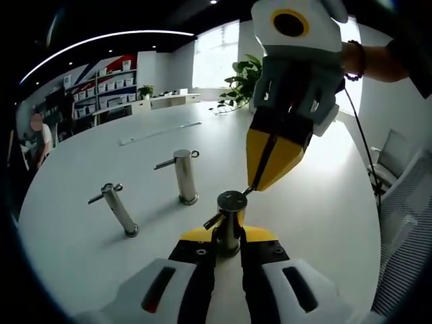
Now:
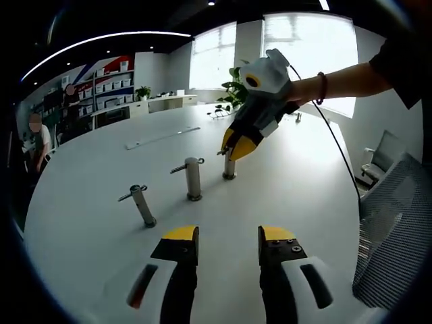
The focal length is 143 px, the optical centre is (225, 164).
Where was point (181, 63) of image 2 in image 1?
[184, 62]
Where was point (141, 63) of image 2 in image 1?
[144, 62]
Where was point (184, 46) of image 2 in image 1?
[187, 45]
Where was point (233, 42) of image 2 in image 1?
[236, 41]
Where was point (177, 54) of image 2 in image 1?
[180, 53]
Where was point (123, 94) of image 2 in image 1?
[125, 93]
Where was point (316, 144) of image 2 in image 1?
[325, 141]
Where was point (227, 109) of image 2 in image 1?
[231, 104]
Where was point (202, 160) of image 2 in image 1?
[196, 153]
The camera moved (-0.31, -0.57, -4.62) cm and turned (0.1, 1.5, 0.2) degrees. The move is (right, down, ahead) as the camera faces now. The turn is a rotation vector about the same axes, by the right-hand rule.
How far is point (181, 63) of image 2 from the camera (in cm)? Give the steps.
In image 1: (184, 62)
Lens distortion: too large to triangulate
Estimated depth ≈ 375.5 cm
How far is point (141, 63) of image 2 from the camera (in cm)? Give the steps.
In image 1: (144, 62)
Lens distortion: too large to triangulate
Estimated depth ≈ 352.3 cm
